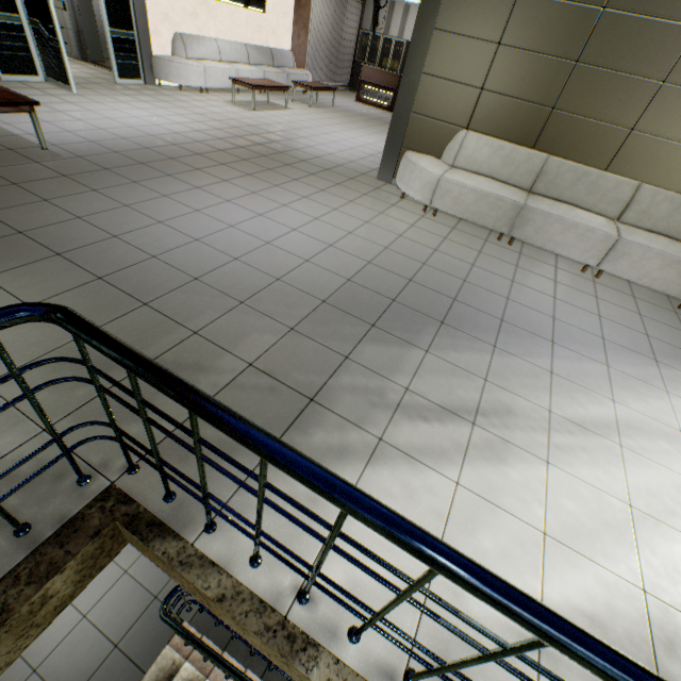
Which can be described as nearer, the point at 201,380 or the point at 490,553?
the point at 490,553

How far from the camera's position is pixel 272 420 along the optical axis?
2.05 metres

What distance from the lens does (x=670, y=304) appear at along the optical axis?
4.51 meters

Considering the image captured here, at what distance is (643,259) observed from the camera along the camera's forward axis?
4.32 m

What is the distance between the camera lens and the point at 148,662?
3.63m

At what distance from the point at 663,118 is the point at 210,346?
234 inches

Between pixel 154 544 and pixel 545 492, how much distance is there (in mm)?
2112

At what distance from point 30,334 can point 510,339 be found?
3.70m

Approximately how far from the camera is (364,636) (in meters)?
1.38

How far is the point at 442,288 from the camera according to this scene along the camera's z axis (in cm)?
365

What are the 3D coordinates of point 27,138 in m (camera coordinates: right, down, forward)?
(-4.16, -2.67, 4.52)

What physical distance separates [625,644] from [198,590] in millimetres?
1915

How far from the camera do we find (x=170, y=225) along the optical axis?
3.55m

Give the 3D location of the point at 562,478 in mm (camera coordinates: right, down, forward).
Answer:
(1395, 866, 2141)

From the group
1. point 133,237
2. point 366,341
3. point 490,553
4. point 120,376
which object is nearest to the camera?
point 490,553

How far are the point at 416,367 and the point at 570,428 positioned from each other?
1.18m

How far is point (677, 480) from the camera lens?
2305 millimetres

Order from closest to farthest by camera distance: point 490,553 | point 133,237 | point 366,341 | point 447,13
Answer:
point 490,553 < point 366,341 < point 133,237 < point 447,13

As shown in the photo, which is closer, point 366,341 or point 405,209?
point 366,341

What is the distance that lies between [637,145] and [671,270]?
5.60ft

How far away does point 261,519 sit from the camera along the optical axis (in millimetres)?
1186

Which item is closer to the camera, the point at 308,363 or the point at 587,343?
the point at 308,363

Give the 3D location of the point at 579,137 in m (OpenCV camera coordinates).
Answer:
(3.27, -2.78, 4.66)
